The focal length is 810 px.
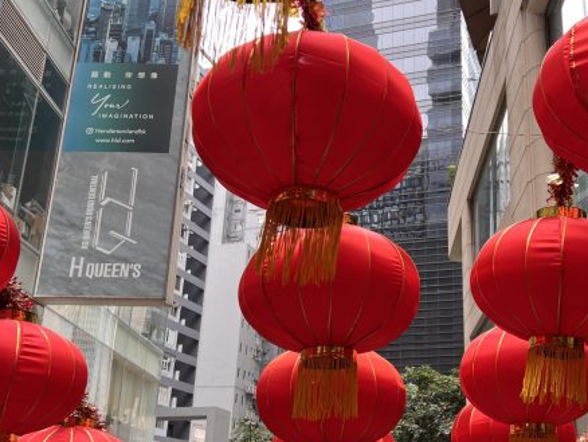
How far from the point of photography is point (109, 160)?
34.1 ft

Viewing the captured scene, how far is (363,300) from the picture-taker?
392 cm

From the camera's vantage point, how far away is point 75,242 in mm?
10117

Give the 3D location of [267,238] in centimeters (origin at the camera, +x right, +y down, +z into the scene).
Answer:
(-9, 6, 287)

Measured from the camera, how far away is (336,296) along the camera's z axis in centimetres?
387

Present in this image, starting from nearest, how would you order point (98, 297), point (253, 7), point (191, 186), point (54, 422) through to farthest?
point (253, 7), point (54, 422), point (98, 297), point (191, 186)

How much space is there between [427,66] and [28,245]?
150ft

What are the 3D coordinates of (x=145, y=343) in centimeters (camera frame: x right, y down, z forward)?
(-350, 291, 1965)

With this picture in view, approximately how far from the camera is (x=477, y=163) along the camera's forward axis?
1957 cm

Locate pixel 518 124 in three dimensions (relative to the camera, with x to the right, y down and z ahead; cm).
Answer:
(354, -153, 1254)

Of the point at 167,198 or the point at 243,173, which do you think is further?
the point at 167,198

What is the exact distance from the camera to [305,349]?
13.1ft

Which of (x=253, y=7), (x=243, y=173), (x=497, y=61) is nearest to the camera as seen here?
(x=253, y=7)

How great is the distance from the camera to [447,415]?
2605 centimetres

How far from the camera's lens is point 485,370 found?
16.0 feet

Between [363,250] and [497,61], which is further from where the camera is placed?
[497,61]

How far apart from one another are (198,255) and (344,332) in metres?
60.0

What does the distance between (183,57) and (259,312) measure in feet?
24.9

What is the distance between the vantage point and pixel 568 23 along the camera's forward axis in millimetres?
11340

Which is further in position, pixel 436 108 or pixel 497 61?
pixel 436 108

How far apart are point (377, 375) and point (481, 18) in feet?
52.4

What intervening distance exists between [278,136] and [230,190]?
1.63 ft

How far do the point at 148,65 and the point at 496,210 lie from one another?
30.0ft
